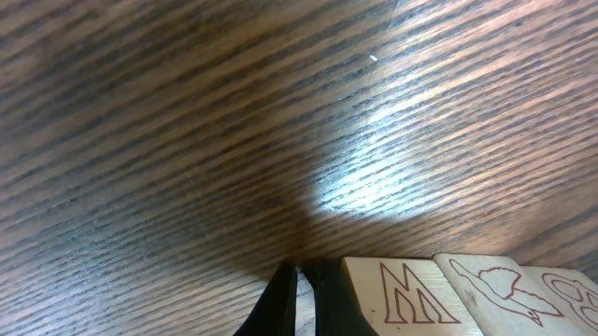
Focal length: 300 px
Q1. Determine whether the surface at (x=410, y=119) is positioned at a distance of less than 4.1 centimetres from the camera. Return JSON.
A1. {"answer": false}

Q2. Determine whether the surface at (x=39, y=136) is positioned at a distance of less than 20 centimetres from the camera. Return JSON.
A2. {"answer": true}

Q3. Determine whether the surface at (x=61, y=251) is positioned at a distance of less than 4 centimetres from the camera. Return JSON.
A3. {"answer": false}

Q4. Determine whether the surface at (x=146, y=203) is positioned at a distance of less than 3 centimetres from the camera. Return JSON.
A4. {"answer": false}

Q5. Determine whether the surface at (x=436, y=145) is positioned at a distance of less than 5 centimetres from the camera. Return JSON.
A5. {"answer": false}

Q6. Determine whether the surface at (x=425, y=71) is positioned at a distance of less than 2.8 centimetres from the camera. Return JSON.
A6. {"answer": false}

